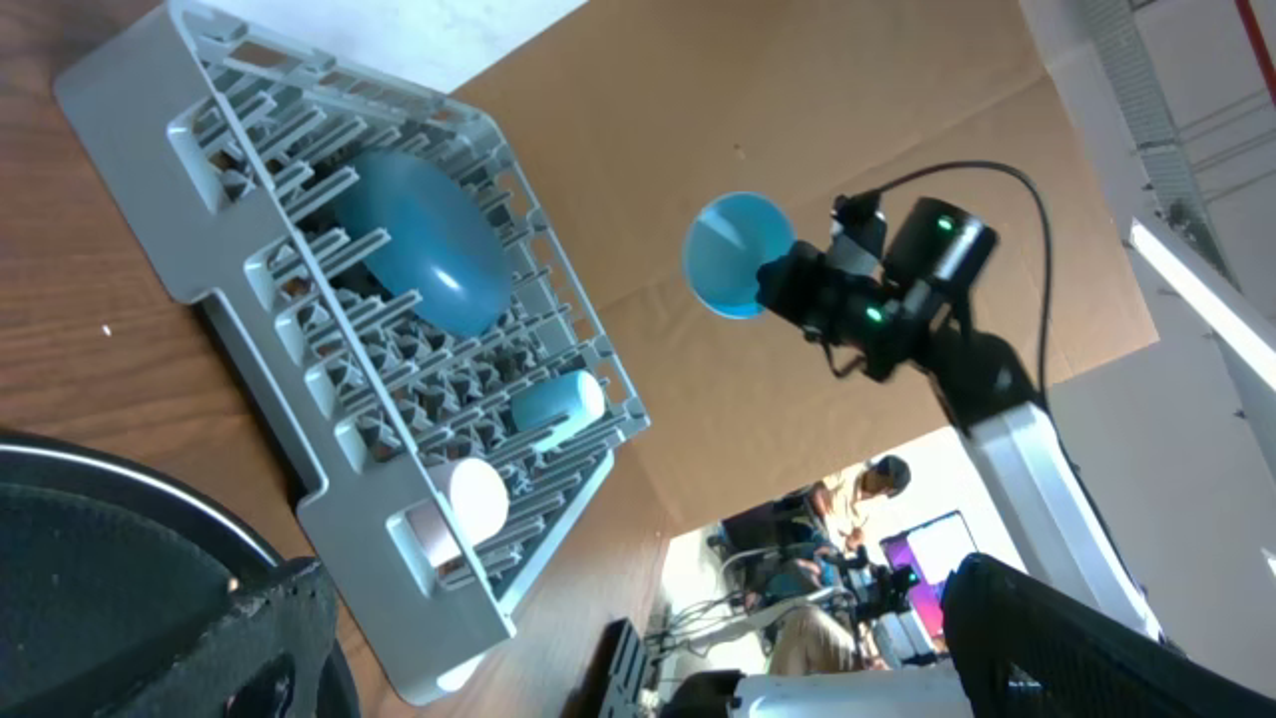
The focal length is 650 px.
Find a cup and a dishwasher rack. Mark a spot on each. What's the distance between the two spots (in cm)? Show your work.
Cup: pixel (569, 397), depth ≈ 68.2 cm
Dishwasher rack: pixel (224, 116), depth ≈ 38.6 cm
Gap across the image ≈ 25.5 cm
Depth gap = 68.2 - 38.6 = 29.6 cm
Total distance = √(gap across the image² + depth gap²) = √(25.5² + 29.6²) = 39.1 cm
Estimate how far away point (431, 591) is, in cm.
42.3
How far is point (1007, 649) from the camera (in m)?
0.081
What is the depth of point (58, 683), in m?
0.285
